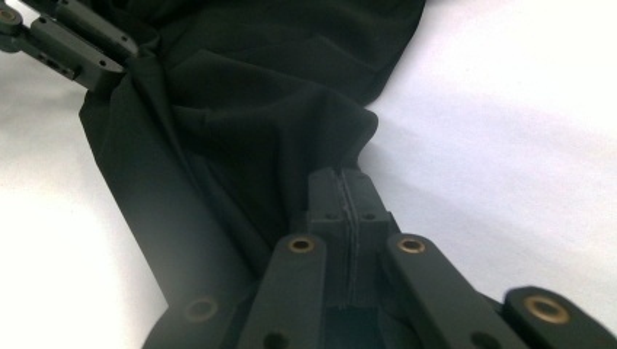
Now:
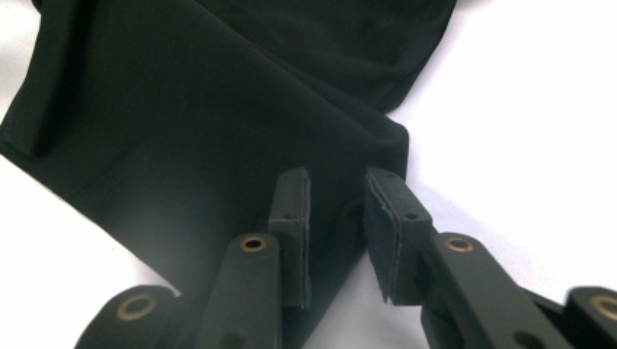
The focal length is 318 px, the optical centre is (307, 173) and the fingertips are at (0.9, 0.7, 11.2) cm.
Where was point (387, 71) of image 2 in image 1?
[366, 68]
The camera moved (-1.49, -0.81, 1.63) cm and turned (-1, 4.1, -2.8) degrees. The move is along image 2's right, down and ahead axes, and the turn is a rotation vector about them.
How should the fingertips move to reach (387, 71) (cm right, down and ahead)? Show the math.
Same point in image 1: (366, 68)
Lens distortion: small
Without the rotation = (366, 68) rotated by (1, -4.1, 2.8) degrees = (348, 65)
Parallax in x = 348 - 387 = -39 px
Pixels from centre = 348 - 307 = 41 px
Depth = (focal length * move right - pixels from centre * move ahead) / parallax = (318 * (-1.49) - 41 * 1.63) / (-39) = (-473.82 - 66.83) / (-39) = -540.65 / (-39) = 13.9 cm
Right of the camera = (x - centre x) * depth / focal length = (387 - 307) * 13.9 / 318 = 3.5 cm
Down from the camera = (y - centre y) * depth / focal length = (71 - 173) * 13.9 / 318 = -4.5 cm
From the fingertips = (right, down, depth) - fingertips = (3.5, -4.5, 13.9) - (0.9, 0.7, 11.2) = (2.6, -5.2, 2.7) cm
Between the fingers? no
